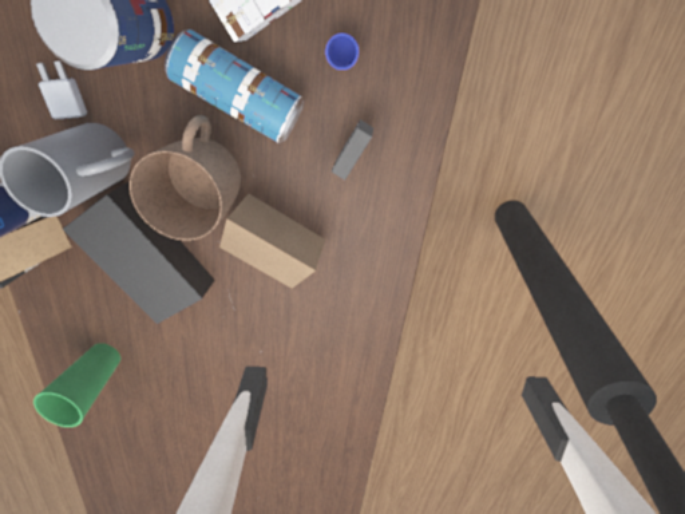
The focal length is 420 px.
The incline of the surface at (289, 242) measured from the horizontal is 90 deg.
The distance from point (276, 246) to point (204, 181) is 13.4cm.
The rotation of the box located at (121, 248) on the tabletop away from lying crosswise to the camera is 57 deg.
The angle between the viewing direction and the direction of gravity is 30 deg.
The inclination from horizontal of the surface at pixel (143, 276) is 0 deg.
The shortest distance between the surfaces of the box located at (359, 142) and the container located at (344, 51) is 5.4cm.
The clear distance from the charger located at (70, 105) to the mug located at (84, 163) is 1.0cm.
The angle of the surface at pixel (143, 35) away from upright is 0 deg.
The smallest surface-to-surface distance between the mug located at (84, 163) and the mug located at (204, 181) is 1.8cm.
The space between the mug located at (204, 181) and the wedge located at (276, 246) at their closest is 0.6cm.
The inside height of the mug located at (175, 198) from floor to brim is 7.5cm.
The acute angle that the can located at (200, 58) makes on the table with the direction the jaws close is 27 deg.
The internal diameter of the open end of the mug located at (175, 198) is 9.7cm.
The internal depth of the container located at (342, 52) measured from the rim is 2.3cm.
